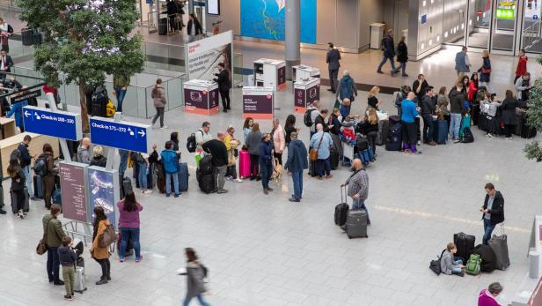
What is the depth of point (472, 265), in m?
15.04
